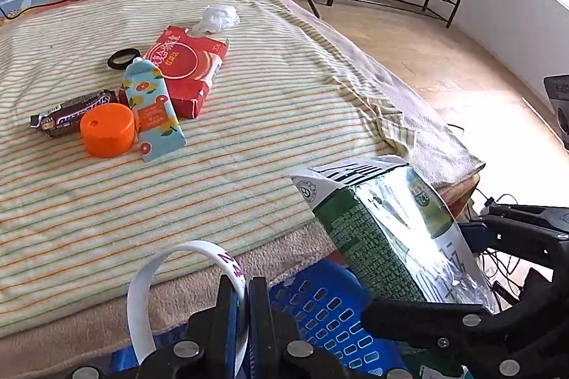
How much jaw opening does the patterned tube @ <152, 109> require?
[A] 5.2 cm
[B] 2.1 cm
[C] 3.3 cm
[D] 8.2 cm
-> [C] 3.3 cm
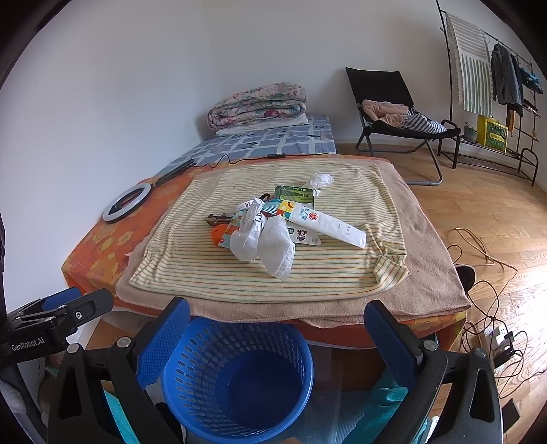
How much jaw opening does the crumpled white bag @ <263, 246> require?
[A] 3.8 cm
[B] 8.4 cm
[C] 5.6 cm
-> [C] 5.6 cm
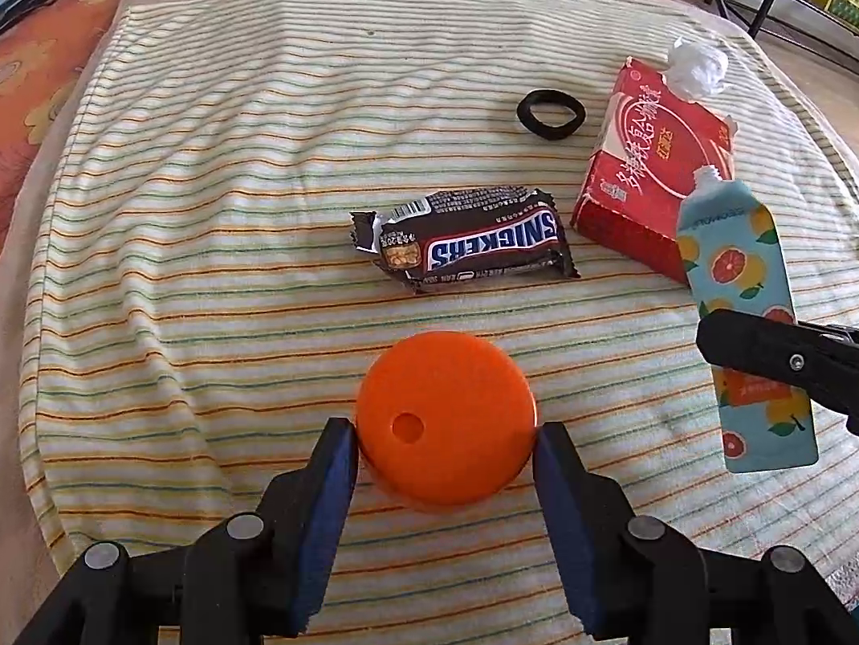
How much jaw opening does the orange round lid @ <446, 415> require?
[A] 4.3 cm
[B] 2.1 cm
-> [A] 4.3 cm
